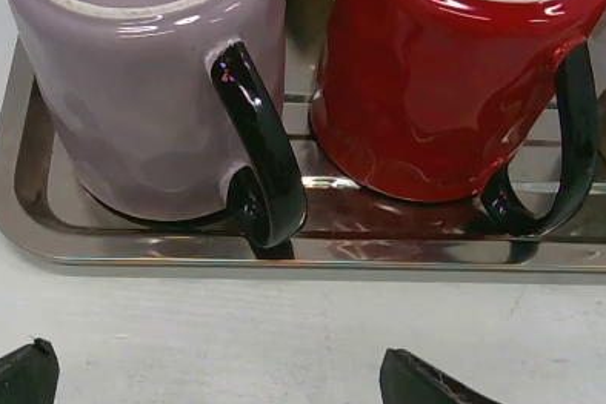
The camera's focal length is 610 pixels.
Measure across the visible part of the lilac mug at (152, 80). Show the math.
Real size ≈ 7.7 cm
Edge pixels: (42, 91), (284, 68)
Apparent size = √((284 − 42)² + (91 − 68)²) = 243 px
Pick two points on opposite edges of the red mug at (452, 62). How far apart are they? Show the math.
Real size ≈ 8.7 cm
Edge pixels: (327, 48), (593, 79)
Apparent size = √((593 − 327)² + (79 − 48)²) = 268 px
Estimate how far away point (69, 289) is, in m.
0.222
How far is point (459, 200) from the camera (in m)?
0.239
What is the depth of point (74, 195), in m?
0.236
